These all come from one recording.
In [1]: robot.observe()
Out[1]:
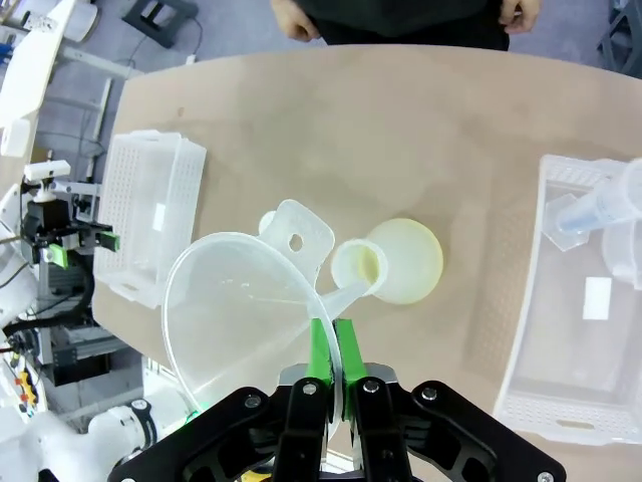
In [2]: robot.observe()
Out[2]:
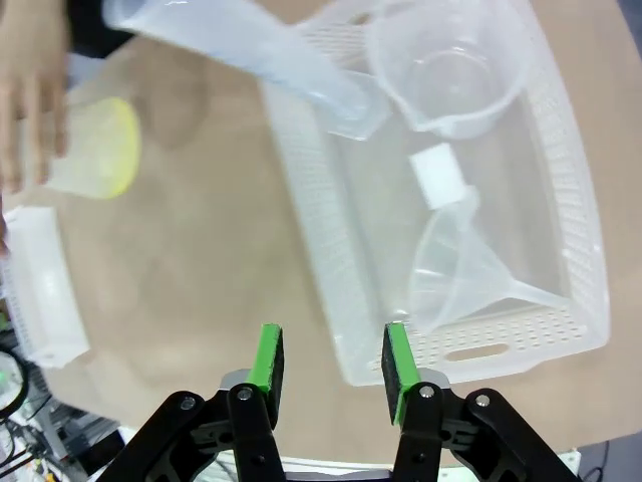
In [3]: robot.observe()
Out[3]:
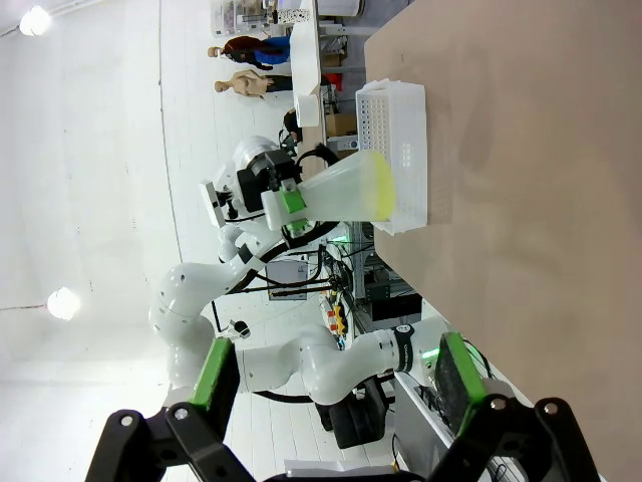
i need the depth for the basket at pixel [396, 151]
about 624 mm

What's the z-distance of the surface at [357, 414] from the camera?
about 2694 mm

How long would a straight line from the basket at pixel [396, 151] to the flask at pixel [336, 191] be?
about 208 mm

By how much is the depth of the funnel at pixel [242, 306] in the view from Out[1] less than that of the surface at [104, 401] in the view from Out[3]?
2990 mm

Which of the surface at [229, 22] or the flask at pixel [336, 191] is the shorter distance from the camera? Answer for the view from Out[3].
the flask at pixel [336, 191]

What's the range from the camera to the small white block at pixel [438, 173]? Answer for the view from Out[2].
about 300 mm

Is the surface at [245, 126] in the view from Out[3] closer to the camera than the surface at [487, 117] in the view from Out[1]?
nope

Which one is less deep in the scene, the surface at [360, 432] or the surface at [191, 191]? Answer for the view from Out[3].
the surface at [360, 432]

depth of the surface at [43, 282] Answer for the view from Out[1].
about 1268 mm

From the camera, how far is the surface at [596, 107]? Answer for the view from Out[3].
about 258 mm

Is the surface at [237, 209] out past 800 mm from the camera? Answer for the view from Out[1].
nope

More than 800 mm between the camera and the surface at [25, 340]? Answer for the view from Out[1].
yep

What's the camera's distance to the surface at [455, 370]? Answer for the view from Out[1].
about 416 mm

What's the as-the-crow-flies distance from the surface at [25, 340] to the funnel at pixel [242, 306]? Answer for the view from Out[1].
about 1885 mm

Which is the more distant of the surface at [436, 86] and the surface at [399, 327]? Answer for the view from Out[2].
the surface at [436, 86]

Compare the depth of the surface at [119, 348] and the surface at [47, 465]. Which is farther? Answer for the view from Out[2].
the surface at [47, 465]

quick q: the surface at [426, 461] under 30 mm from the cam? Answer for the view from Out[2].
nope

